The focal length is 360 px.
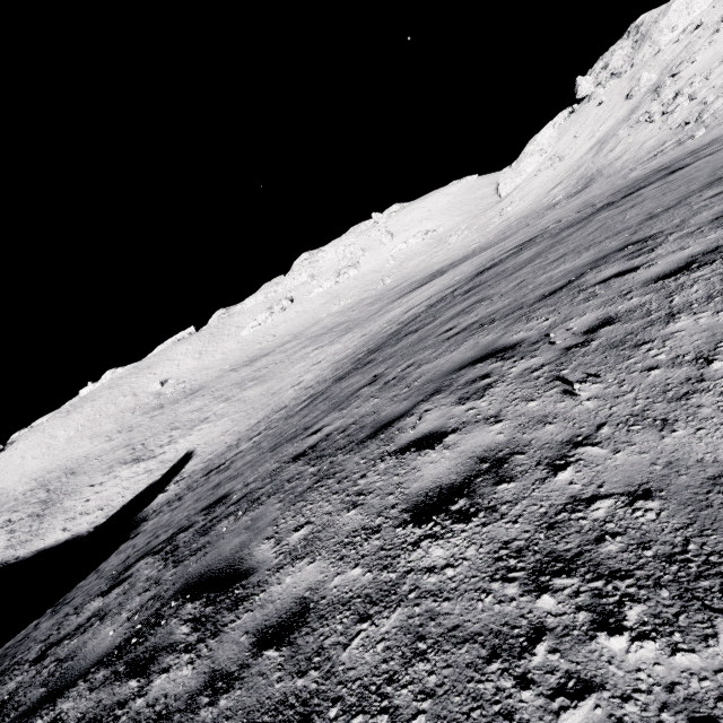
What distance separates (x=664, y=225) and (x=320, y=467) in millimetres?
7585

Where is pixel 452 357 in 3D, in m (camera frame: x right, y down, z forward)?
(1.56, -0.07, 6.20)

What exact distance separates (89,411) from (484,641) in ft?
259

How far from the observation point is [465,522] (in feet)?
7.73

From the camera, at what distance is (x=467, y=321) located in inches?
346

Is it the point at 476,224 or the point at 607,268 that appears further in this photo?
the point at 476,224

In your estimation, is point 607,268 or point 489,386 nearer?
point 489,386

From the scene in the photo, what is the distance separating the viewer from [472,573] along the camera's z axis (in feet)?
6.50

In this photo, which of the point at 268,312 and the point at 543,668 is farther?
the point at 268,312

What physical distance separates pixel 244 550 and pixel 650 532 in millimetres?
3375

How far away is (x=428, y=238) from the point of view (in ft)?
216

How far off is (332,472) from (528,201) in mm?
56963

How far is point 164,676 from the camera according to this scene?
253 cm

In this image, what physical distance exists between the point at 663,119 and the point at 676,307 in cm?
4764

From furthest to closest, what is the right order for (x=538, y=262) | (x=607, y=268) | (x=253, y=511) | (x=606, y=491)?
(x=538, y=262) > (x=607, y=268) > (x=253, y=511) > (x=606, y=491)

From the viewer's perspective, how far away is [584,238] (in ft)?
34.4

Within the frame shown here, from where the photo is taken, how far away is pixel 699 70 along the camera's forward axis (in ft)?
116

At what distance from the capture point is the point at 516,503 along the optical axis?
2.27 m

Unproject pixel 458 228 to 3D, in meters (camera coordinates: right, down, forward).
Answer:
(16.50, -22.67, 61.75)

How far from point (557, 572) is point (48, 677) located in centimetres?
522

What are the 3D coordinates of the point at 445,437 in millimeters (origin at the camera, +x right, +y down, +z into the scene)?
(823, 746, 3535)

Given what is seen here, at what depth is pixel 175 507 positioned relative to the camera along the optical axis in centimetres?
1391

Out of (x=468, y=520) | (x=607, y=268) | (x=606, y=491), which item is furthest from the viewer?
(x=607, y=268)
